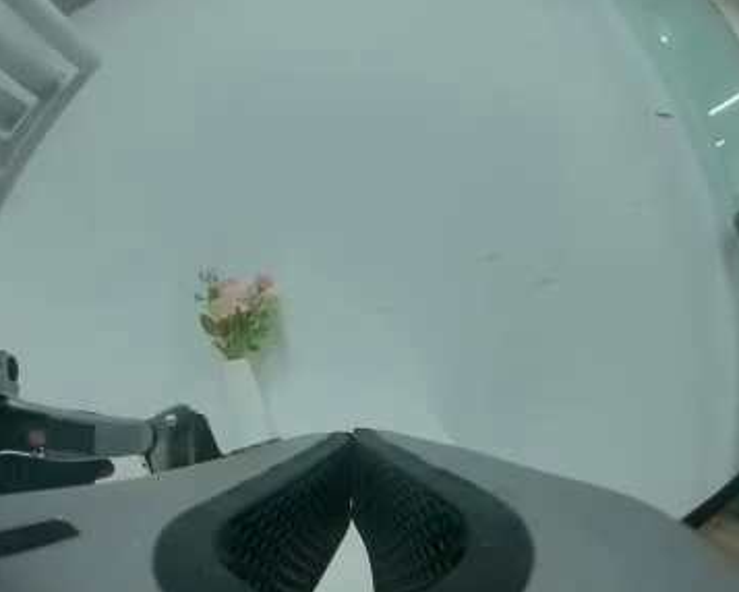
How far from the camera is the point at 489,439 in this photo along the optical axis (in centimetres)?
67.0

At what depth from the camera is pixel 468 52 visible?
713 millimetres

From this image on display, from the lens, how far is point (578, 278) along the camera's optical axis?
68.7 cm

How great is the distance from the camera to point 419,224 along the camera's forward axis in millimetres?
691

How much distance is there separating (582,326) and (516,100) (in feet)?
1.99

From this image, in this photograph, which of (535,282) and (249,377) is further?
(535,282)

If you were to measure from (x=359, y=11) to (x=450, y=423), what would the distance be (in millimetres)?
1145

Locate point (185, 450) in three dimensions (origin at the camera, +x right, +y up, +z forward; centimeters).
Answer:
(-13.7, -11.9, 20.4)

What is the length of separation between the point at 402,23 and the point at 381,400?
1.01 m

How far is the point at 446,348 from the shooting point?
67.9 centimetres

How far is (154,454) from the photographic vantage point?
0.19 metres

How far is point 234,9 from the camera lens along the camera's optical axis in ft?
2.37

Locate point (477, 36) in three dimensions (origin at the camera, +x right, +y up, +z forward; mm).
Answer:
(321, 748, 717)

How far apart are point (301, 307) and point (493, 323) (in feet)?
1.42

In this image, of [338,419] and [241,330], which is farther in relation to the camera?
[338,419]

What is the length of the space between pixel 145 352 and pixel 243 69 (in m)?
0.81

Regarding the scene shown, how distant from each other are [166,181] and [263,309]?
1.549 feet

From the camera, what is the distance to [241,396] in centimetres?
56.3

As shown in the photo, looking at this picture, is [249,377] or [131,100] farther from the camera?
[131,100]

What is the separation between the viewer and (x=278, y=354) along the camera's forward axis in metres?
0.68

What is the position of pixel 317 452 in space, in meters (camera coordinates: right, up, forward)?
(-0.016, -0.050, 0.094)
